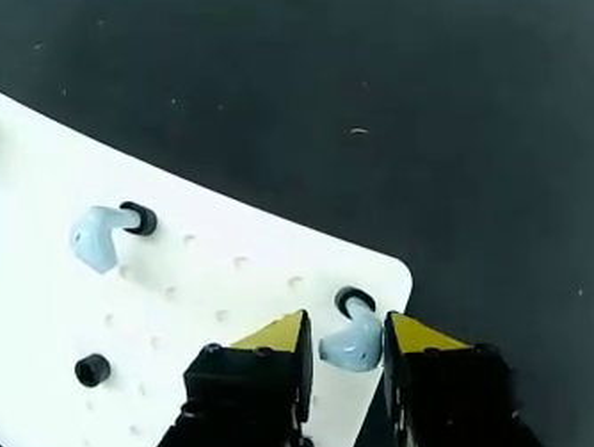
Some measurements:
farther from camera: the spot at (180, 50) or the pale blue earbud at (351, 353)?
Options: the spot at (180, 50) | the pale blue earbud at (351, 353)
the spot at (180, 50)
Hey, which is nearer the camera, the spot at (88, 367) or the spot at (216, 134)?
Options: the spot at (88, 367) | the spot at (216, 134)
the spot at (88, 367)
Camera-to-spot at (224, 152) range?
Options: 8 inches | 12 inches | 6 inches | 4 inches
6 inches
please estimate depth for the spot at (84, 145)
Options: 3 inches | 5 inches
5 inches
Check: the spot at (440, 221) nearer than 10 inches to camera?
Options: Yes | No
Yes
